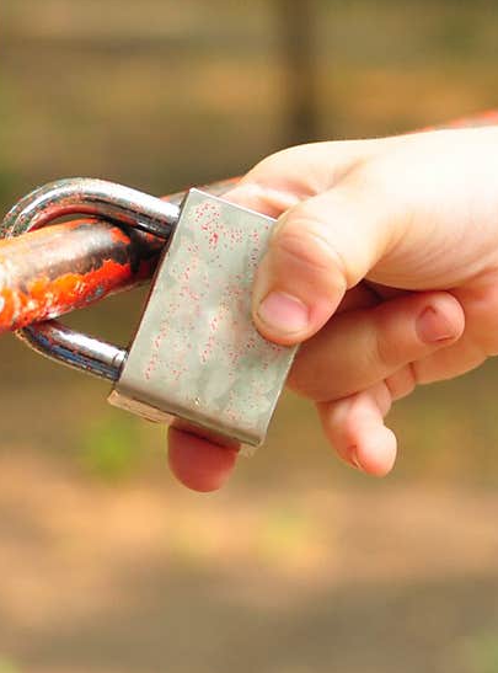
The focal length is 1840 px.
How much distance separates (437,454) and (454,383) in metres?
0.83

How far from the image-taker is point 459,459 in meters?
6.39

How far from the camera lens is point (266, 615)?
5.33 metres

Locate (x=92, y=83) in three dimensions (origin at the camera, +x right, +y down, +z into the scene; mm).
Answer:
(-1030, -1672, 12254)

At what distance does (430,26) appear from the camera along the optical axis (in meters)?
13.7

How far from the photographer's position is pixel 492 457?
6.41 meters

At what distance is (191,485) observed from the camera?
834 mm

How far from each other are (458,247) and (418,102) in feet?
33.0

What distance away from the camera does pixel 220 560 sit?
575cm

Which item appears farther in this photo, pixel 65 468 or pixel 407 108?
pixel 407 108

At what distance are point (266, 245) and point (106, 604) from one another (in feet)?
15.7

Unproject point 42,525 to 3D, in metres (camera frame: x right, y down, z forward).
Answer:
(-0.67, 0.61, 5.99)

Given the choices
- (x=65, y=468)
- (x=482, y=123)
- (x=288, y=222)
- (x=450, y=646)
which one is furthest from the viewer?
(x=65, y=468)

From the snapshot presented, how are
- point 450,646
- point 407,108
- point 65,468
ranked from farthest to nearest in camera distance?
point 407,108, point 65,468, point 450,646

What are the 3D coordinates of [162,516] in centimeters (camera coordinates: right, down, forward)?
(-28, 59, 610)

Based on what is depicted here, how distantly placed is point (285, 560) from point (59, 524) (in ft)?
2.62

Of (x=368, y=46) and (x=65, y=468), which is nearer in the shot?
(x=65, y=468)

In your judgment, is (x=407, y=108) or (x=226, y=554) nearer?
(x=226, y=554)

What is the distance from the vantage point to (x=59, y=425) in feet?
22.5

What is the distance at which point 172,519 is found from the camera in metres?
6.06

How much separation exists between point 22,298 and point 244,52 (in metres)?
13.0

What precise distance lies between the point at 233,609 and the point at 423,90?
6384 millimetres

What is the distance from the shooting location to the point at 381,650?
5087mm
